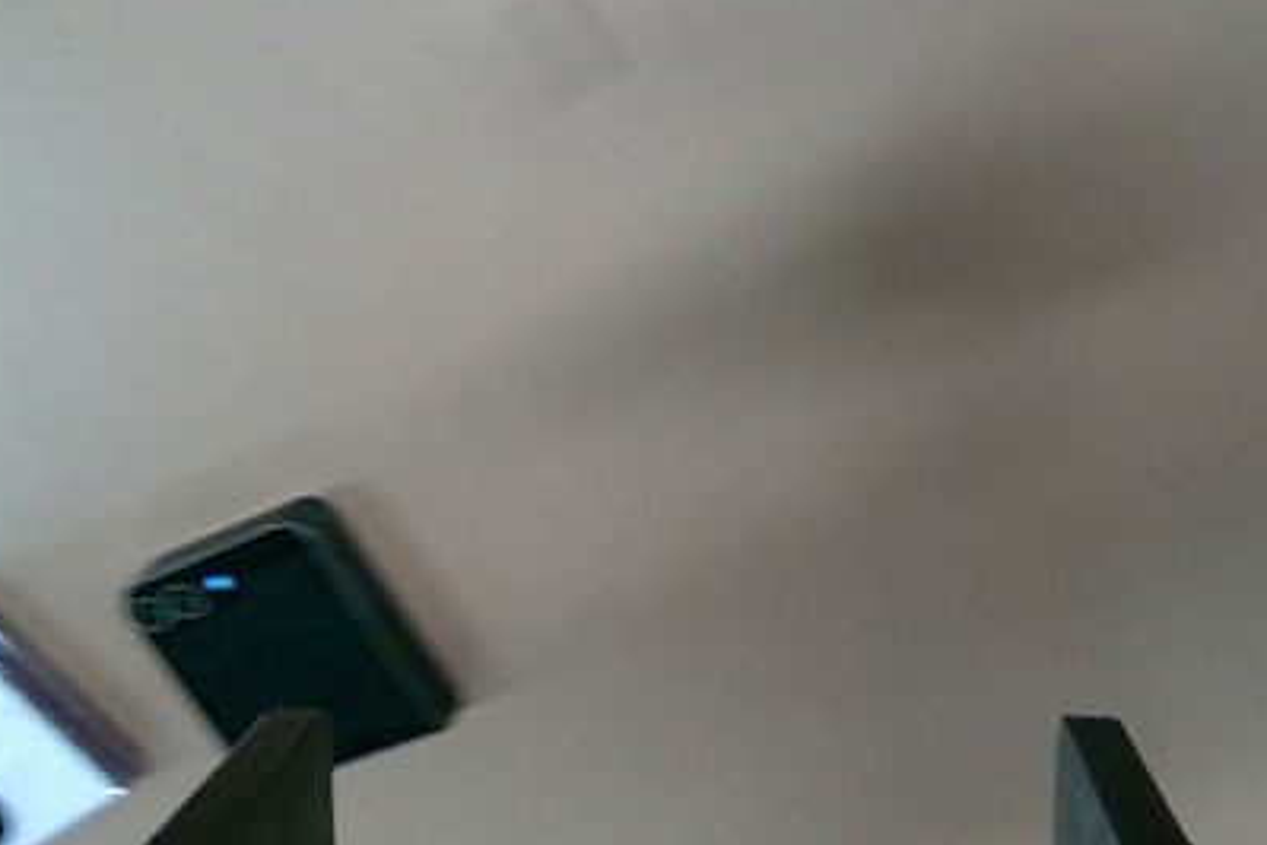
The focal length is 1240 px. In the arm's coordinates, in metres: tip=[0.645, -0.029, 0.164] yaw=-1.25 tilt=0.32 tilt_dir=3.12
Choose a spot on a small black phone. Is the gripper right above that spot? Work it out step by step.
Small black phone: pixel (268, 614)
Spot straight below the gripper: (805, 263)
Offset right in the picture ≈ -0.160 m
Offset up in the picture ≈ -0.108 m
Picture right, in the arm's axes = (cos(yaw), sin(yaw)) = (cos(-1.25), sin(-1.25)) = (0.315, -0.949)
Picture up, in the arm's axes = (-sin(yaw), cos(yaw)) = (0.949, 0.315)
Move = offset right × picture right + offset up × picture up = -0.160 × (0.315, -0.949) + (-0.108) × (0.949, 0.315) = (-0.153, 0.118) m
Goal = tip + move = (0.645, -0.029) + (-0.153, 0.118) = (0.492, 0.089) m
Length of the move = √((-0.153)² + 0.118²) = 0.193 m
Lined up (within 0.02 m)? 0.193 ≥ 0.02, so no
